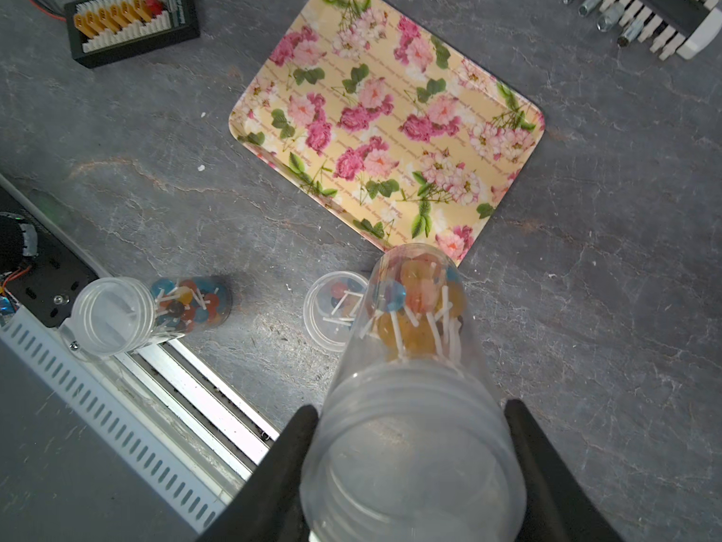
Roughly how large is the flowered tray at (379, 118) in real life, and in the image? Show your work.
Real size ≈ 29.7 cm
Edges: (274, 49), (497, 204)
Size in pixels = √((497 - 274)² + (204 - 49)²) = 272 px
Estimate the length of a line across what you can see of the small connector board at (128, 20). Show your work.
Real size ≈ 15.0 cm
Edges: (69, 38), (193, 2)
Size in pixels = √((193 - 69)² + (38 - 2)²) = 129 px
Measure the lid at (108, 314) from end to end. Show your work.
Real size ≈ 5.7 cm
Edges: (76, 299), (149, 334)
Size in pixels = √((149 - 76)² + (334 - 299)²) = 81 px
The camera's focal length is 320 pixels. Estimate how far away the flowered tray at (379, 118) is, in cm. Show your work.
Distance from the camera = focal length · real size / size in pixels = 320 · 29.7 / 272 = 34.9 cm
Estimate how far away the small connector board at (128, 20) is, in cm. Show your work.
Distance from the camera = focal length · real size / size in pixels = 320 · 15.0 / 129 = 37.2 cm
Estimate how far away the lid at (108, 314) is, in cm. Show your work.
Distance from the camera = focal length · real size / size in pixels = 320 · 5.7 / 81 = 22.5 cm
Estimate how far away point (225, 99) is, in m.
0.374
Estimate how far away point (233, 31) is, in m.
0.380
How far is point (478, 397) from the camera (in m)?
0.077
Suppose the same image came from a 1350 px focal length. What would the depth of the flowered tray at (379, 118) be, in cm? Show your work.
Distance from the camera = focal length · real size / size in pixels = 1350 · 29.7 / 272 = 147.4 cm
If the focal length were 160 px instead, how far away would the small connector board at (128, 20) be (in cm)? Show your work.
Distance from the camera = focal length · real size / size in pixels = 160 · 15.0 / 129 = 18.6 cm
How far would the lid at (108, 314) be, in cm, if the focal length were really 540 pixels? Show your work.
Distance from the camera = focal length · real size / size in pixels = 540 · 5.7 / 81 = 38.0 cm
